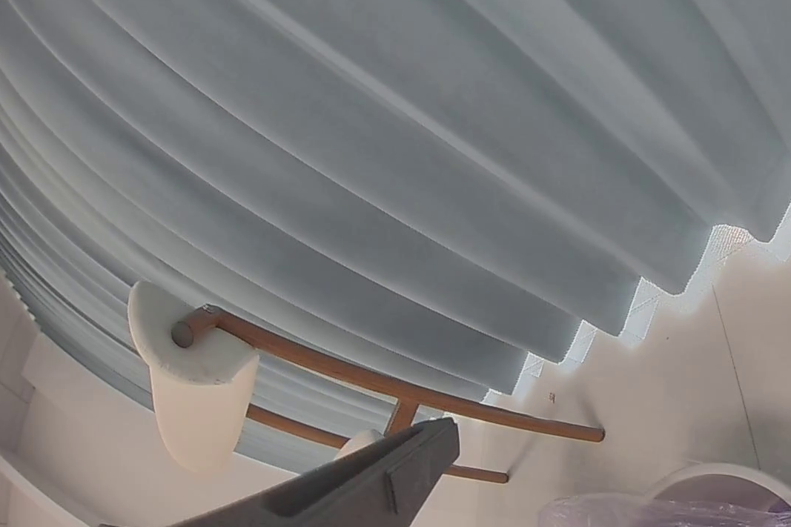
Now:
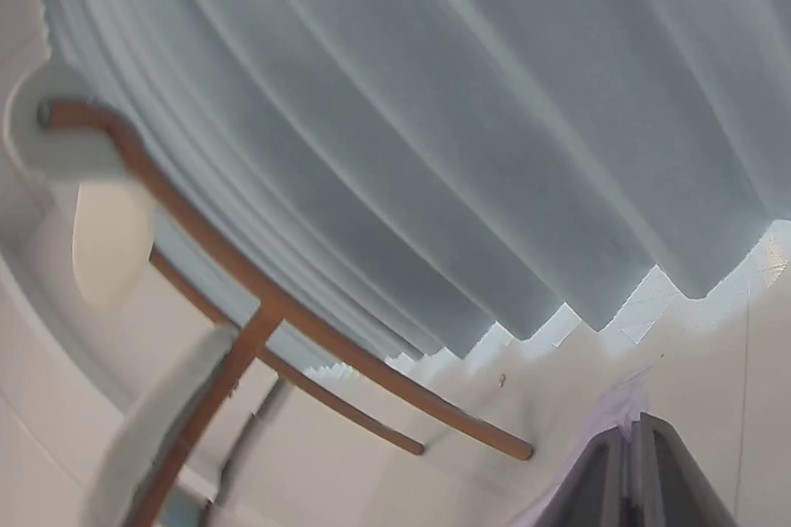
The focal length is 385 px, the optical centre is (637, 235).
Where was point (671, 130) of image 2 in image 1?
[636, 197]
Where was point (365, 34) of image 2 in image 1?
[401, 184]
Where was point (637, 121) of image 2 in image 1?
[615, 199]
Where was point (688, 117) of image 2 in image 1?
[644, 185]
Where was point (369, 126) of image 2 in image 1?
[404, 243]
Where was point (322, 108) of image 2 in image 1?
[360, 240]
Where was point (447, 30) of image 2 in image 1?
[462, 167]
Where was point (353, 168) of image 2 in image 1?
[397, 278]
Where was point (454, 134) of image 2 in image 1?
[487, 236]
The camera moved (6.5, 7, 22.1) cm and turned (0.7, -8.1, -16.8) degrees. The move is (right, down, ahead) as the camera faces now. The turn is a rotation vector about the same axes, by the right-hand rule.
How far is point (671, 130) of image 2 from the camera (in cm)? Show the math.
Same point in image 1: (636, 197)
Lens distortion: small
With the camera's turn undone = (636, 197) rotated by (-0.7, 8.1, 16.8) degrees = (700, 211)
Disparity in y = 211 - 130 = 81 px
Pixels from centre = 211 - 235 = -24 px
Depth = (focal length × move down - pixels from centre × move ahead) / disparity = (385 × 7 - (-24) × 22.1) / 81 = (2695 - (-530.4)) / 81 = 3225.4 / 81 = 39.8 cm
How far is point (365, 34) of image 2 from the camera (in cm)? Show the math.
Same point in image 1: (401, 184)
Lens distortion: too large to triangulate
Depth ≈ 35.4 cm
